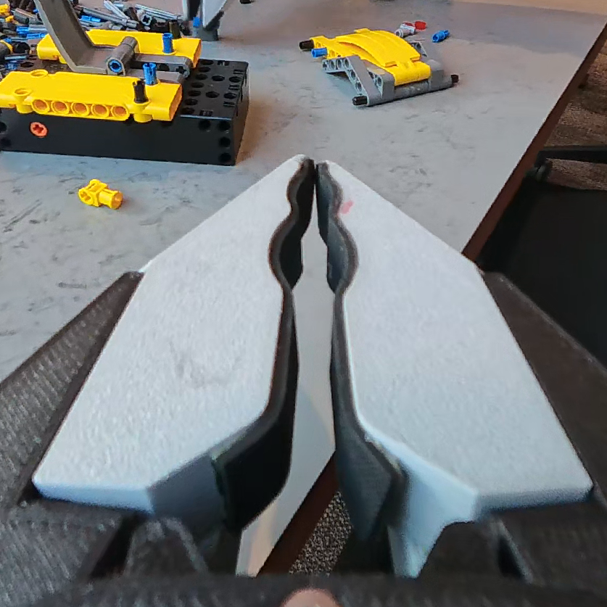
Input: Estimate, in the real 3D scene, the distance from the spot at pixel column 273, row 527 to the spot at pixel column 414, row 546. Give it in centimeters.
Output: It's about 8.3 cm.
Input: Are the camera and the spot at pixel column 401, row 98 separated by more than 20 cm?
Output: Yes.
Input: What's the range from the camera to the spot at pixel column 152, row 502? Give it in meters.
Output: 0.068 m from the camera.
